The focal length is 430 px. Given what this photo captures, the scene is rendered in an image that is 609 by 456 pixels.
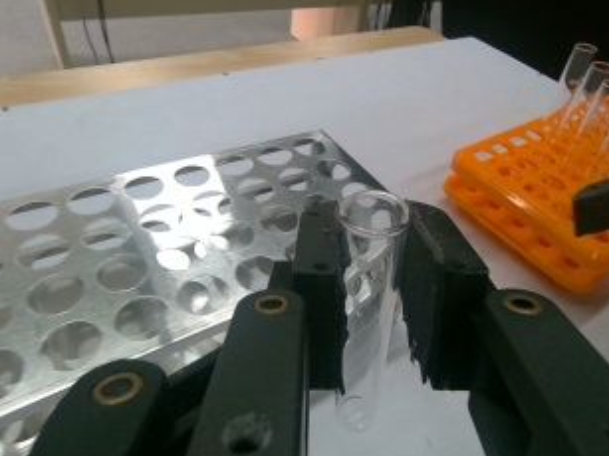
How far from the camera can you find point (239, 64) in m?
0.523

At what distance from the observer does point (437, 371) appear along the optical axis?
3.30 inches

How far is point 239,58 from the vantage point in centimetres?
53.6

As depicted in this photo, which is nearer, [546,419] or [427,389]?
[546,419]

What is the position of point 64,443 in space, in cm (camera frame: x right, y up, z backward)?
(-2.8, -2.5, -5.1)

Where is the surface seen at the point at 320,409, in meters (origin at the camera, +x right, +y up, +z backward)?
(0.008, -0.091, -0.213)

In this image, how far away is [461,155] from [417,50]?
1.046ft

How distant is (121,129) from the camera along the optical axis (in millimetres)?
368

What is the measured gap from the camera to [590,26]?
38.89 inches

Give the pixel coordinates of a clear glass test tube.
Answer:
(367, 300)

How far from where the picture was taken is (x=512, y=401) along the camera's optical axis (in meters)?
0.066

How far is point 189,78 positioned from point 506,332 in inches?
18.98

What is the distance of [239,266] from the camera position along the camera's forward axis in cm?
17.9

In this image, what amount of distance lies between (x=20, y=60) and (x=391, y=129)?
200.0cm

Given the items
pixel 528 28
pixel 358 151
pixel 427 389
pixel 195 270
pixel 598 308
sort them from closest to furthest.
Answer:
pixel 195 270, pixel 427 389, pixel 598 308, pixel 358 151, pixel 528 28

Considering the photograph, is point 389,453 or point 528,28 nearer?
point 389,453

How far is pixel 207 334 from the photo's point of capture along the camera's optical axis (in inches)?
6.27

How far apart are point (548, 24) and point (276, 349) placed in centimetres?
132.4
